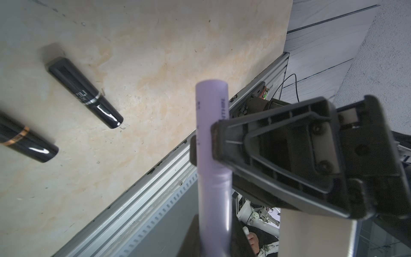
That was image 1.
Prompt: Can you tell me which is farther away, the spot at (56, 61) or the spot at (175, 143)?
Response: the spot at (175, 143)

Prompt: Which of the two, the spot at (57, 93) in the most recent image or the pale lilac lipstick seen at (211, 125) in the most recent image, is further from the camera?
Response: the spot at (57, 93) in the most recent image

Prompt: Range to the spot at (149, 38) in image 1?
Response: 182 mm

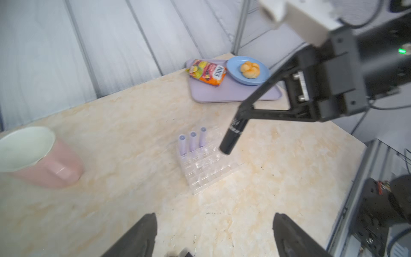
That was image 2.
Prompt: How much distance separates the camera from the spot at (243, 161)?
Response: 401 mm

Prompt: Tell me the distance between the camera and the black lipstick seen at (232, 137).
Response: 184 mm

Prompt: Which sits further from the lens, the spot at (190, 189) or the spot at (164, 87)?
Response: the spot at (164, 87)

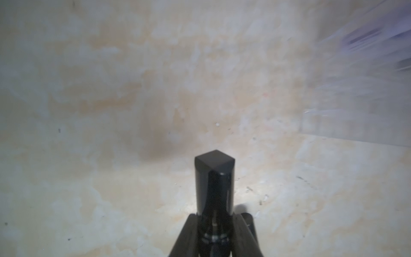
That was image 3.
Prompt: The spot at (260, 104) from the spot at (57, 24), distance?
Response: 192 mm

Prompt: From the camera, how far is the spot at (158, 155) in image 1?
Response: 271 mm

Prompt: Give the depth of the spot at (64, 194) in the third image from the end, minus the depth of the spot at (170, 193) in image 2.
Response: -148 mm

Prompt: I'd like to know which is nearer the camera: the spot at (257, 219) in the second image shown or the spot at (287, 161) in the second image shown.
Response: the spot at (257, 219) in the second image shown

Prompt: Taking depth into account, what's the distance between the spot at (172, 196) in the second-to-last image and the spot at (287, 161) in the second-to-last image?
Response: 331 mm

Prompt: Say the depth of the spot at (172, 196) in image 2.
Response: 324 mm

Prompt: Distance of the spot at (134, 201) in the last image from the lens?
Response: 145 mm

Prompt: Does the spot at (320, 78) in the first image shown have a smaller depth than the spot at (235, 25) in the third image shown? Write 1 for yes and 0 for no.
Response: 0

